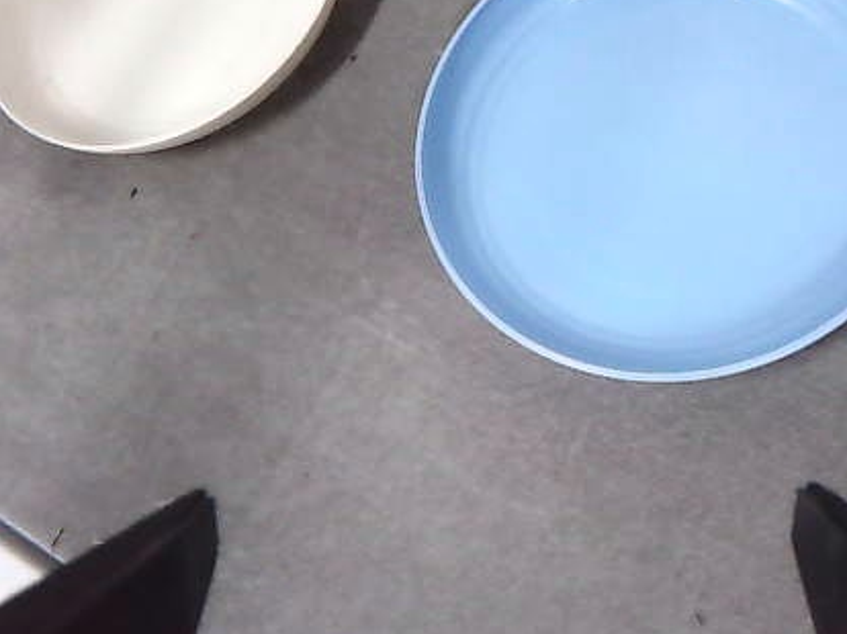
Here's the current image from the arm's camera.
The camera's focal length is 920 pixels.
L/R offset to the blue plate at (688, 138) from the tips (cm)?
7.3 centimeters to the right
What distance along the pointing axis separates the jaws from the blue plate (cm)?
26.3 centimeters
